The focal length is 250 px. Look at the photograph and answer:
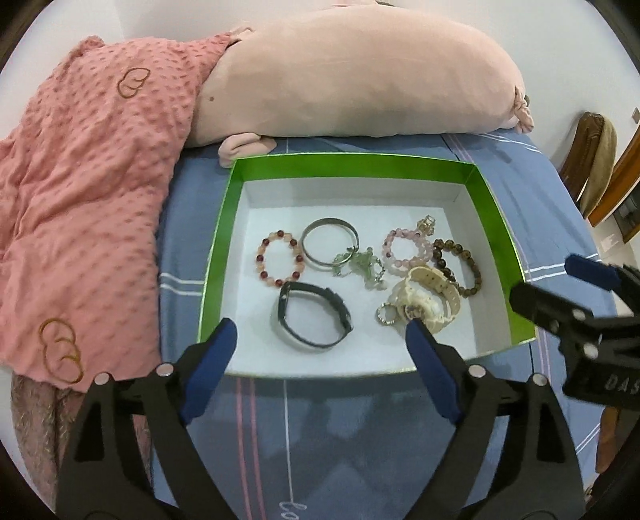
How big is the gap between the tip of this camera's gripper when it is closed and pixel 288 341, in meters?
0.104

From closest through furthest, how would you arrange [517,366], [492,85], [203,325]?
[203,325] → [517,366] → [492,85]

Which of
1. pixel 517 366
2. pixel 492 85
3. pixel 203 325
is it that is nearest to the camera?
pixel 203 325

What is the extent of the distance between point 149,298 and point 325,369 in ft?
0.621

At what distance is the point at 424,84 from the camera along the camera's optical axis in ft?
0.847

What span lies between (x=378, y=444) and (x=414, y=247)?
21.0 cm

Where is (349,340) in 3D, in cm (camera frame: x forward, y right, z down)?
(21.9, 2.7, 8.0)

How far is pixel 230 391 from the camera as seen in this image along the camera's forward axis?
0.198 meters

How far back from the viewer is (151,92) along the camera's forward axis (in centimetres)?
21.3

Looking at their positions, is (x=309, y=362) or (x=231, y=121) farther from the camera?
(x=231, y=121)

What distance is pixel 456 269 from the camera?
24.9 centimetres

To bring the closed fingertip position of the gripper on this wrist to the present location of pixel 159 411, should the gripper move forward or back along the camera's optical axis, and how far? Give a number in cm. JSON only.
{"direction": "back", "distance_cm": 8.1}

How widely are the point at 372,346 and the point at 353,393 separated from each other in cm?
4.8

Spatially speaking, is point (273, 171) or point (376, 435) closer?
point (376, 435)

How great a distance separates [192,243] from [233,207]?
86 millimetres

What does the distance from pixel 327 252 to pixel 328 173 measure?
85 millimetres

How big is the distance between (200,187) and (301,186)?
15.8 cm

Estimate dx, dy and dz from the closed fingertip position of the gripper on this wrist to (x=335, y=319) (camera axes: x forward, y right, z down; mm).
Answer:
(97, 15, 26)

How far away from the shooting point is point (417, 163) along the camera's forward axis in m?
0.239

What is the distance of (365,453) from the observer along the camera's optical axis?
16.8 cm

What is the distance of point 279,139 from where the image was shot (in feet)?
1.161

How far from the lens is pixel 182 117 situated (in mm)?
259

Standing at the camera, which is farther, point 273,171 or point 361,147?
point 361,147

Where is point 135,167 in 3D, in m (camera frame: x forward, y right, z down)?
(0.224, -0.224, -0.106)

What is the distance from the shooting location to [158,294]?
8.93 inches

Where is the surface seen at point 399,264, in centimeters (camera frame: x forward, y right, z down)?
(24.1, 8.0, 1.0)

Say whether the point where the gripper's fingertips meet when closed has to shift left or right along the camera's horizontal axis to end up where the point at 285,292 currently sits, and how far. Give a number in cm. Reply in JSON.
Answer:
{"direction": "left", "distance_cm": 2.9}
